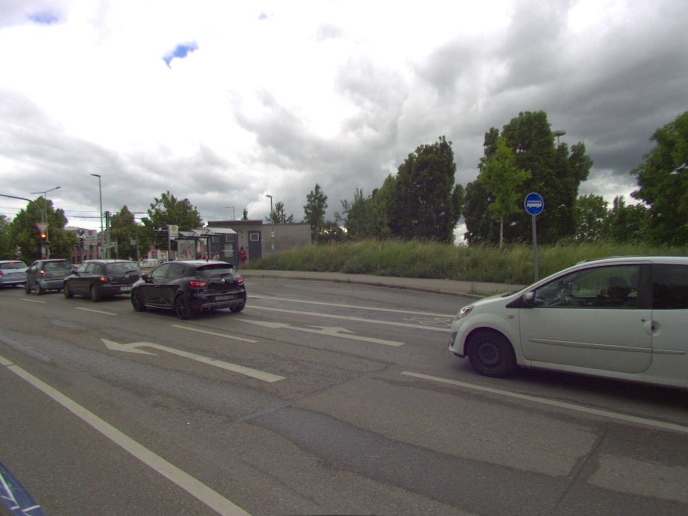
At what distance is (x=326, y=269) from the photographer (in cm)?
2478

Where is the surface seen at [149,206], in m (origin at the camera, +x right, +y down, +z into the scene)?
(-18.42, -4.74, 40.26)

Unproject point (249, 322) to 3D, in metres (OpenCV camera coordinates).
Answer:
(-2.18, 1.44, 9.80)

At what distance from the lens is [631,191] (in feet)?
69.8

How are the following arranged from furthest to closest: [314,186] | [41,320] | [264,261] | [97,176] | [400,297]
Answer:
[97,176] > [314,186] > [264,261] > [400,297] > [41,320]

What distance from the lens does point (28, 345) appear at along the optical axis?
7779mm

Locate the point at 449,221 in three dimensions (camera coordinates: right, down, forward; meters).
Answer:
(8.09, -2.70, 33.18)

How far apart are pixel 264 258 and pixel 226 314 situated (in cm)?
2487

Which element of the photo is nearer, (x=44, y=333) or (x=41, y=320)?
(x=44, y=333)

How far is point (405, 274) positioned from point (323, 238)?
29.2 meters

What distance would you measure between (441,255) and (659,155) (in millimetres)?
11131

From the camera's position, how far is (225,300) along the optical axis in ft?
35.0

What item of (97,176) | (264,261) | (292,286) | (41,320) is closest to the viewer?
(41,320)

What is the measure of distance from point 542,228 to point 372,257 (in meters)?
10.0

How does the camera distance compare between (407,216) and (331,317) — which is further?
(407,216)

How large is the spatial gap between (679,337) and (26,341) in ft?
33.5

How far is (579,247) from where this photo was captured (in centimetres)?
1606

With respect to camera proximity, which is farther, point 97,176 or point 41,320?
point 97,176

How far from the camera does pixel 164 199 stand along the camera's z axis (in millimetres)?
40355

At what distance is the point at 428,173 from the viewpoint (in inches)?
1296

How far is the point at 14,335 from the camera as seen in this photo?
354 inches

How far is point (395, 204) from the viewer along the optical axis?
3388 centimetres

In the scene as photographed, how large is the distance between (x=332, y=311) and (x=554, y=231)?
17.9 meters
